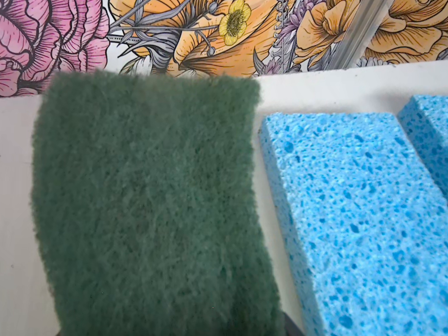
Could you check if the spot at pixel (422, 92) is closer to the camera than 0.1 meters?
Nope

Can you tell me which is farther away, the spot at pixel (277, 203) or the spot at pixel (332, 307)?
The spot at pixel (277, 203)

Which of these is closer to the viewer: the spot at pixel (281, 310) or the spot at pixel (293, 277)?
The spot at pixel (281, 310)

